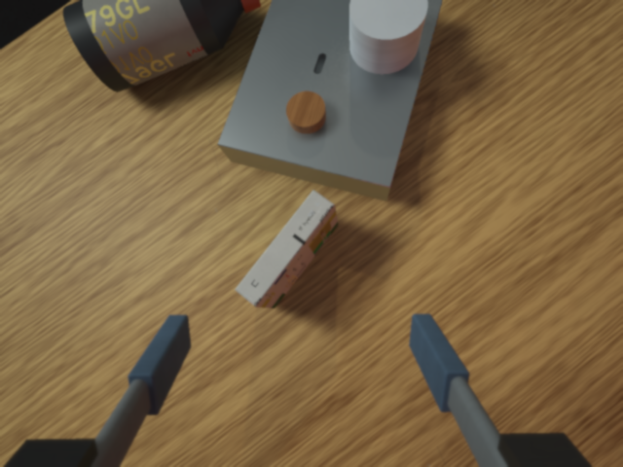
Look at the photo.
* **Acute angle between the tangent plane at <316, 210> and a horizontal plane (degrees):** 0 deg
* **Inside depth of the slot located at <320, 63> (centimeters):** 0.5 centimeters
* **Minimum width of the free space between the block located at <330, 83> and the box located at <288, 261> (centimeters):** 2.1 centimeters
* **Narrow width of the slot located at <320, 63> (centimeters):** 0.6 centimeters
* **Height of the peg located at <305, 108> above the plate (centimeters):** 1.0 centimeters
